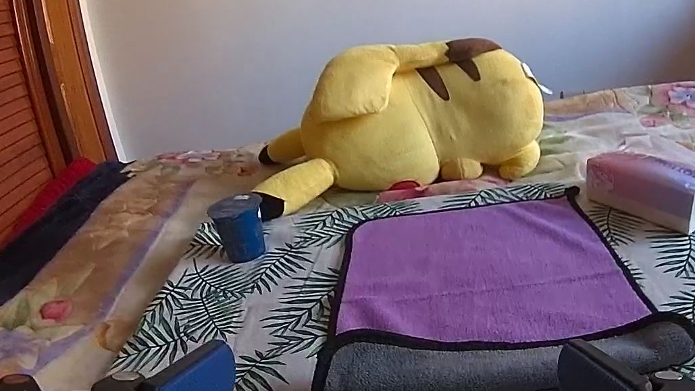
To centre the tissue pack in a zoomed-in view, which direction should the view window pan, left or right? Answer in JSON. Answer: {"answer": "right"}
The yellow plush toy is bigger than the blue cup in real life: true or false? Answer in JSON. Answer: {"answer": "true"}
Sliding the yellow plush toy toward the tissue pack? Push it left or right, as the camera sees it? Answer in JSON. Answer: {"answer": "right"}
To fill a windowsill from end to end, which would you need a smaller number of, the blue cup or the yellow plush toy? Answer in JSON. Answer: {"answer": "the yellow plush toy"}
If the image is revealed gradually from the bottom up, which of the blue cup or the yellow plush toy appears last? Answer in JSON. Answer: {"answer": "the yellow plush toy"}
